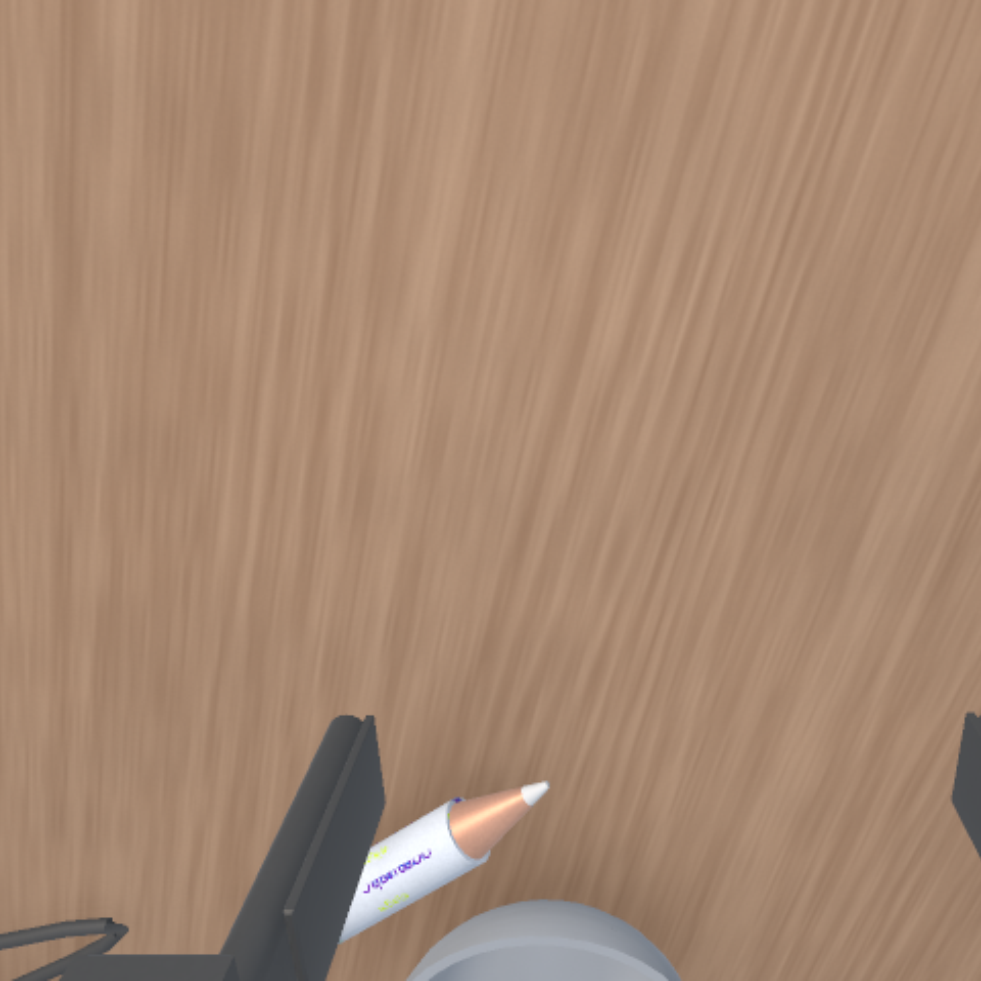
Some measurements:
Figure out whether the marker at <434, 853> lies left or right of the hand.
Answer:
Hmm, left.
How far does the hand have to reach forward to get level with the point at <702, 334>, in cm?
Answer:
Still 7.8 cm.
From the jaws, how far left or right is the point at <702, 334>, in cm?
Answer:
Roughly 1.1 cm right for the point at <702, 334>.
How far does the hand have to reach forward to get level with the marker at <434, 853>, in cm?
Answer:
6.4 cm.
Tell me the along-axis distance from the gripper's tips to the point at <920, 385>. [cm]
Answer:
7.8 cm ahead.
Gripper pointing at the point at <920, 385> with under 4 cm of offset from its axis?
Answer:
no
